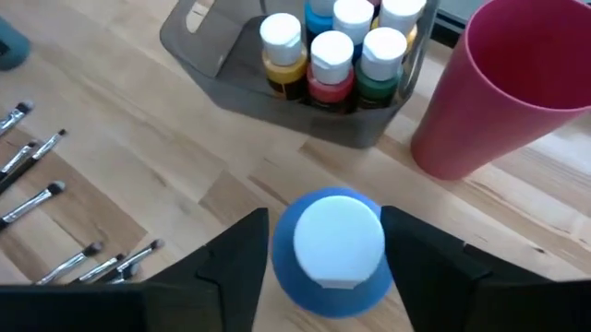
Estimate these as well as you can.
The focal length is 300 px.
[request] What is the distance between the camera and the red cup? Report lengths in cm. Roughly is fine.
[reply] 16
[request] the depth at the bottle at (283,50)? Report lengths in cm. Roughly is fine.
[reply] 20
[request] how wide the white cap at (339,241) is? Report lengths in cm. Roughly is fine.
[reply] 3
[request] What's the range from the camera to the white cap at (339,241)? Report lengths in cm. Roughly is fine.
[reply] 9
